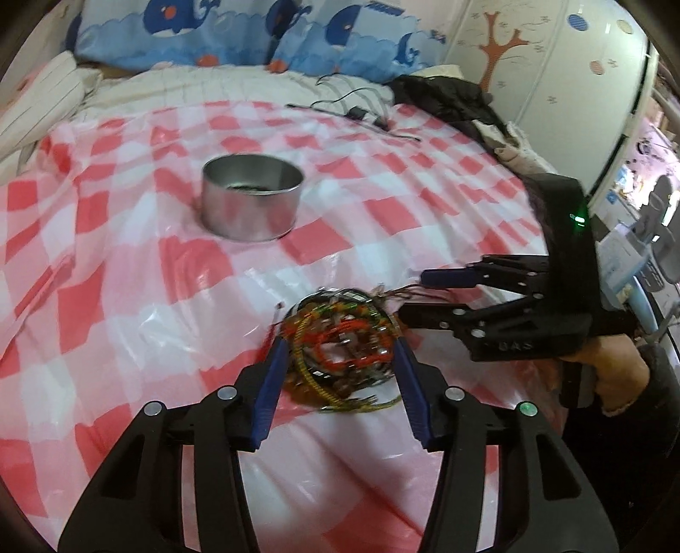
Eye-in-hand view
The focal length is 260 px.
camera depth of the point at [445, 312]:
169 mm
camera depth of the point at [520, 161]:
566 mm
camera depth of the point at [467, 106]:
691 mm
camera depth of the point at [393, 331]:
166 mm
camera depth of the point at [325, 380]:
144 mm
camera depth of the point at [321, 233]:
250 mm
